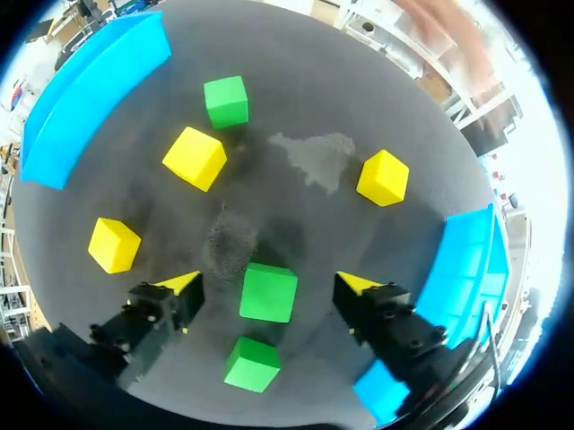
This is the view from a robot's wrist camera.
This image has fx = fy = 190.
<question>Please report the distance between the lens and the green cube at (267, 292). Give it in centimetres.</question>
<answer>It's about 9.5 centimetres away.</answer>
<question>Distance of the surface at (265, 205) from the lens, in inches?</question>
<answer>5.2 inches, roughly.</answer>
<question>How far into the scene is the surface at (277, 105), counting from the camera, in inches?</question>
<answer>I'd say 5.8 inches.</answer>
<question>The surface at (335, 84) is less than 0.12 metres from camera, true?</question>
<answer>Nope</answer>
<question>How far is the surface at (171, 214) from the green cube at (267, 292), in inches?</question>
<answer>Estimated: 3.5 inches.</answer>
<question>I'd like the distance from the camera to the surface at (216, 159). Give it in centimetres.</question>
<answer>I'd say 11.8 centimetres.</answer>
